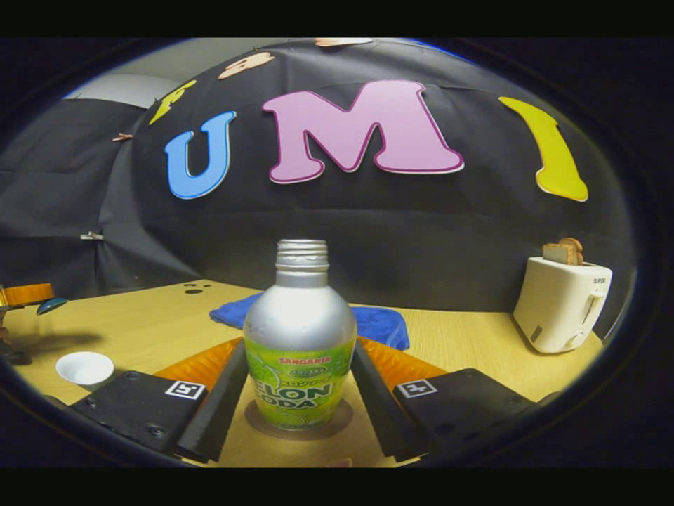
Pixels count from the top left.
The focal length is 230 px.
1. distance from camera to the surface at (439, 290)?
376 millimeters
2. distance from the surface at (261, 186) to the surface at (291, 235)?
133 millimeters
3. What is the distance between the camera and the surface at (333, 250)?
415 millimeters
4. what depth is the surface at (257, 128) at
390 millimeters
5. need distance the surface at (136, 310) to the surface at (257, 128)
537 millimeters
6. How far off is the surface at (291, 235) from whoever took this picture?
434 millimeters
